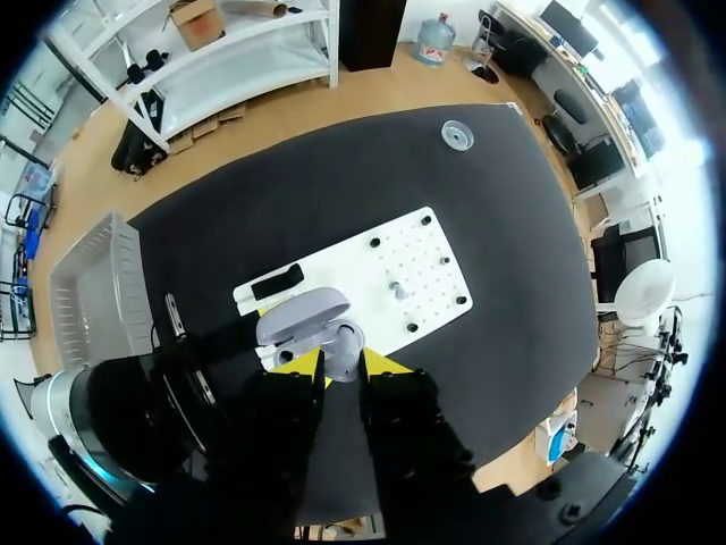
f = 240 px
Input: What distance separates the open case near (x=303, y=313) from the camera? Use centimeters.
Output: 10.5cm
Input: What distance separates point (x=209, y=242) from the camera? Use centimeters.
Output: 30.6cm
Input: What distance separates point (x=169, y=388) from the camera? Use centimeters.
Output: 10.1cm
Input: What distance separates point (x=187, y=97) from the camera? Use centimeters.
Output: 98.8cm
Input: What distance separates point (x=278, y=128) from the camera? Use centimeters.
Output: 115.3cm
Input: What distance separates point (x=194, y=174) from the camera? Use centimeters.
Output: 110.1cm
